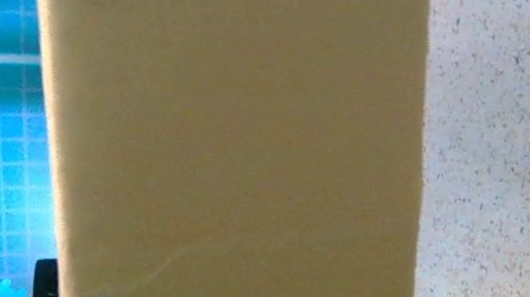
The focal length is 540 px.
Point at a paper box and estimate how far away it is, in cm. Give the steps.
Pixel: (231, 160)
Opposite edges: (53, 169), (421, 169)
Size in pixels = 421 - 53 = 368 px
Physical size ~ 4.0 cm
Distance from the camera = focal length * physical size / size in pixels = 540 * 4.0 / 368 = 5.9 cm
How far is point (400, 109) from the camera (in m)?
0.059
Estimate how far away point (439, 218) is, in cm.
38.1
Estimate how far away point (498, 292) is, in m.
0.323
